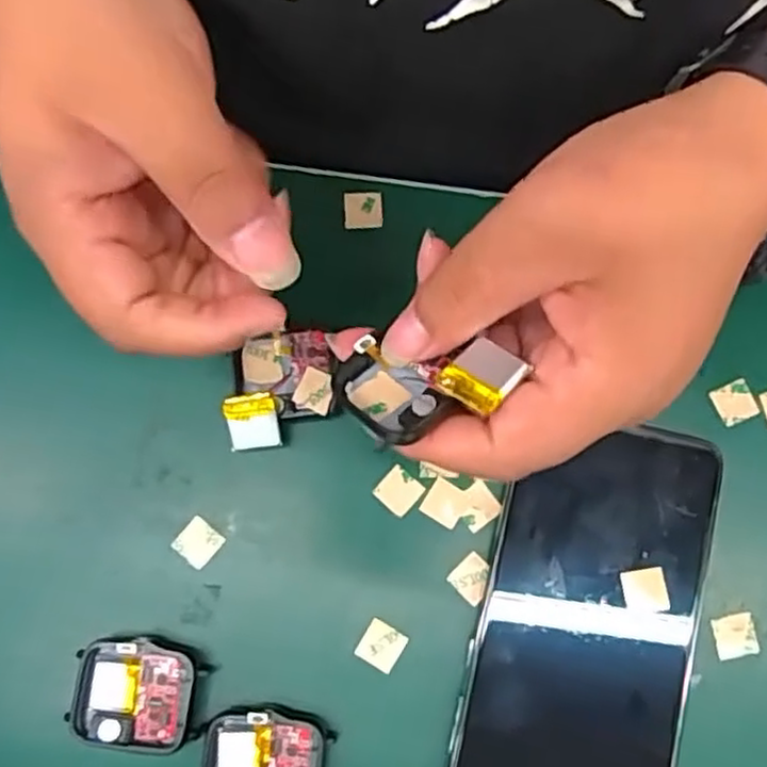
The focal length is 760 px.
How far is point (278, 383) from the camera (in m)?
0.29
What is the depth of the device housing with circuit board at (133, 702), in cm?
28.1
